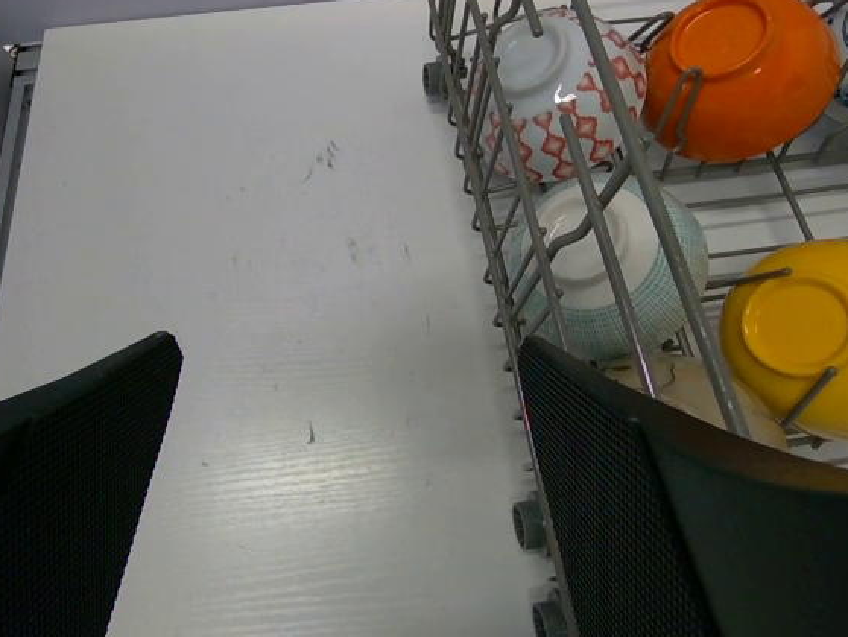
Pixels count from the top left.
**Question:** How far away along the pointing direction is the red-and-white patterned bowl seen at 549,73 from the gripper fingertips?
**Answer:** about 0.229m

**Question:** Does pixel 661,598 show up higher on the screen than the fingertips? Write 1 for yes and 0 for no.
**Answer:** 0

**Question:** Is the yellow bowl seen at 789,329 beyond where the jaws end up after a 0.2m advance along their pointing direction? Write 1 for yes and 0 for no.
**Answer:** 0

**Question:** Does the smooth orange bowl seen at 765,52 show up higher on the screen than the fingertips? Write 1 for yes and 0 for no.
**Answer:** 1

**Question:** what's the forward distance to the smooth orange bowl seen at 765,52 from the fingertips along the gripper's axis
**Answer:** about 0.237m

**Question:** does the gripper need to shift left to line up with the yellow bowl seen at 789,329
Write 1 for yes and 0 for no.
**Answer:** 0

